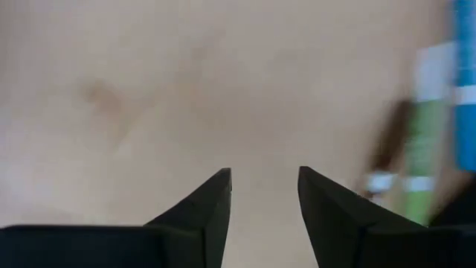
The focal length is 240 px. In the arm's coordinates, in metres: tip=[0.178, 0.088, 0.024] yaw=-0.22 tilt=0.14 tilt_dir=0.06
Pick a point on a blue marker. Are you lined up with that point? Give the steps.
Blue marker: pixel (465, 14)
Spot straight below the gripper: (246, 142)
Gap right in the image ~ 0.139 m
Gap up in the image ~ 0.076 m
Image right, in the arm's axes = (cos(yaw), sin(yaw)) = (cos(-0.22), sin(-0.22)) = (0.976, -0.218)
Image up, in the arm's axes = (-sin(yaw), cos(yaw)) = (0.218, 0.976)
Move = gap right * image right + gap up * image up = 0.139 * (0.976, -0.218) + 0.076 * (0.218, 0.976) = (0.152, 0.044) m
New position = tip + move = (0.178, 0.088) + (0.152, 0.044) = (0.330, 0.132) m
Distance to move = sqrt(0.152**2 + 0.044**2) = 0.158 m
Lined up (within 0.02 m)? 0.158 >= 0.02, so no
